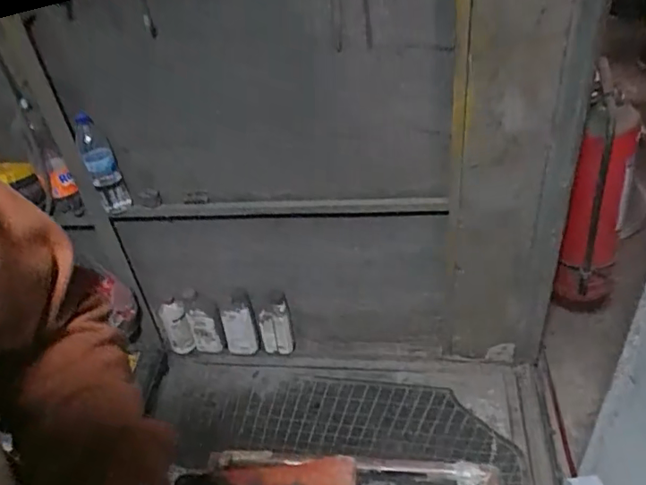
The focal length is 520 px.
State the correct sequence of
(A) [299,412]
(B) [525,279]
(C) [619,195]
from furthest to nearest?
(A) [299,412]
(B) [525,279]
(C) [619,195]

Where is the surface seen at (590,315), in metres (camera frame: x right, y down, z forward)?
(0.822, 0.225, 1.589)

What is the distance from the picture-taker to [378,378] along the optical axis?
1529 millimetres

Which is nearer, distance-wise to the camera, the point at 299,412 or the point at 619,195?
the point at 619,195

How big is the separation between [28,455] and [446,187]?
1.08m

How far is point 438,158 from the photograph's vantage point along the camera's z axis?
121.3 cm

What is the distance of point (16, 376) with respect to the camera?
324 millimetres

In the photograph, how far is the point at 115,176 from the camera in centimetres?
130.6

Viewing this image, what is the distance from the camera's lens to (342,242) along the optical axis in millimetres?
1358

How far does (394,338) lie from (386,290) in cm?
19.5

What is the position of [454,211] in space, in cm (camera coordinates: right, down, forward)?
(32.8, -7.7, 129.0)

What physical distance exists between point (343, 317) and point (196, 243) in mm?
467

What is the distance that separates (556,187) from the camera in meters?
1.16

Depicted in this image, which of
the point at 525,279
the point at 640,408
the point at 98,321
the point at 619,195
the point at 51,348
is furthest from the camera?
the point at 525,279

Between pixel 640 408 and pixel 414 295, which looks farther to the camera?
pixel 414 295

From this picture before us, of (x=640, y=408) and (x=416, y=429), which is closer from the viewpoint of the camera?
(x=640, y=408)

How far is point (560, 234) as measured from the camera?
124.5 centimetres

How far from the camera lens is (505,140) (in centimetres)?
115.6

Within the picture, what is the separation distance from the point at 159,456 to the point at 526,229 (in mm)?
1128

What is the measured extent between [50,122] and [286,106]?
54.9 centimetres

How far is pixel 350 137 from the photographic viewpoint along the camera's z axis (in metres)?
1.15

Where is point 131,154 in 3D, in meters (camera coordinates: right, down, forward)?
(-0.495, -0.229, 1.338)

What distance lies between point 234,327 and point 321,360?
0.919ft
